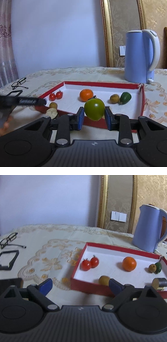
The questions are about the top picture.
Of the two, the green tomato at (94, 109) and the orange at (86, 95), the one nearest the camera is the green tomato.
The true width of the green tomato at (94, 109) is 2.9 centimeters.
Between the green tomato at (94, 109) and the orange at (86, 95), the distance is 20.4 centimeters.
